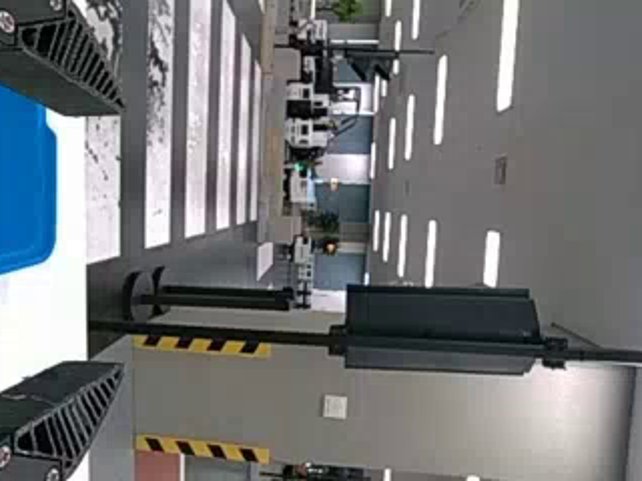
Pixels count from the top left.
Question: Estimate the distance between the camera and the spot at <484, 129>. Roughly is fine. Use a full sentence.
Answer: The camera sees the spot at <484, 129> at a depth of 482 cm.

Question: What is the Euclidean distance between the spot at <438, 271> and the spot at <356, 443>? Roughly is fine. Use a full sentence.
Answer: The distance separating the spot at <438, 271> and the spot at <356, 443> is roughly 407 cm.

Question: The spot at <171, 379> and the spot at <215, 205>: which of them is farther from the lens? Use a full sentence.
Answer: As for the spot at <171, 379> and the spot at <215, 205>, the farther away is the spot at <215, 205>.

Question: Say which is nearer to the lens: the spot at <426, 385> or the spot at <177, 89>. Use a full sentence.
Answer: The spot at <426, 385> and the spot at <177, 89> differ in depth, and the closer of them is the spot at <426, 385>.

Question: What's the range from the camera to the spot at <438, 271>? Roughly is fine. Use a full sentence.
Answer: The estimated depth of the spot at <438, 271> from the camera is 621 cm.

Question: Can you tell if the spot at <356, 443> is more than 300 cm away from the camera? Reply YES or NO.
Answer: NO

Question: What is the distance between the spot at <426, 385> and the spot at <484, 129>, measured point to point? Roughly is fine. Use a full sentence.
Answer: Taking depth into account, the spot at <426, 385> and the spot at <484, 129> are 334 cm apart.

Question: distance the spot at <215, 205> and the spot at <177, 89>
Roughly is fine. Use a full sentence.
Answer: distance from the spot at <215, 205> to the spot at <177, 89> is roughly 138 cm

